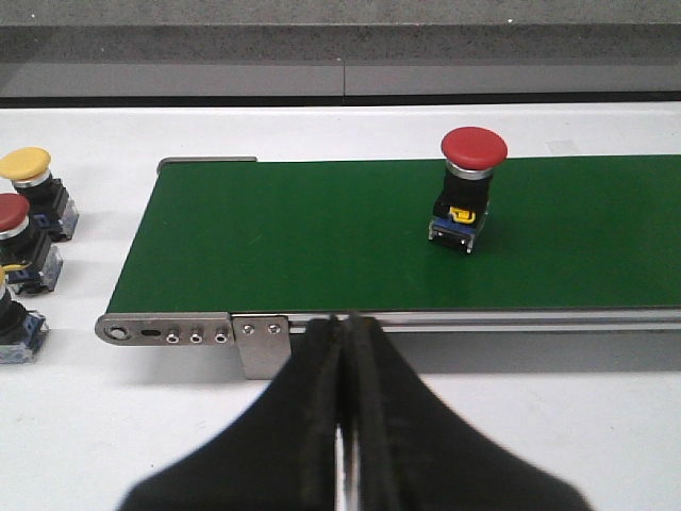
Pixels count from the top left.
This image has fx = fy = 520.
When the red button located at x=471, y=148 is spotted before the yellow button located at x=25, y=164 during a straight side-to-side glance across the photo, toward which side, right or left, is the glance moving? Left
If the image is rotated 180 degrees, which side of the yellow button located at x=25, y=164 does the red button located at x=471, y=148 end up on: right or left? Left
